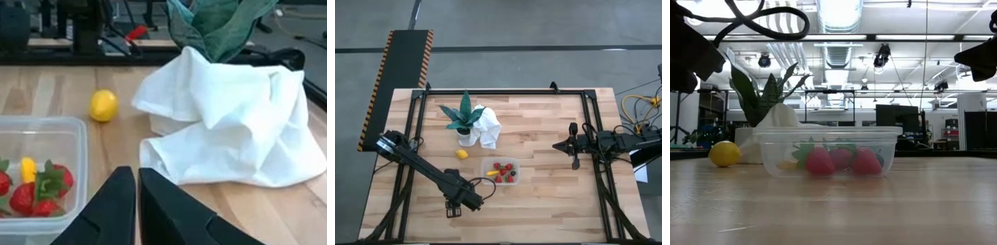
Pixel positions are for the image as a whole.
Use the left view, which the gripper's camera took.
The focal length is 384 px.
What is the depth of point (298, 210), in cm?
37.3
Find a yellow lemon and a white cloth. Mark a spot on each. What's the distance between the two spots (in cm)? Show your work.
Yellow lemon: at (102, 105), depth ≈ 51.0 cm
White cloth: at (233, 127), depth ≈ 38.5 cm
Offset in the image plane ≈ 13.7 cm
Depth offset = 51.0 - 38.5 = 12.5 cm
Straight-line distance = √(offset in the image plane² + depth offset²) = √(13.7² + 12.5²) = 18.5 cm
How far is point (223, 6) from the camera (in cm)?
41.0
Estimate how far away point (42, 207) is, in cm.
32.6
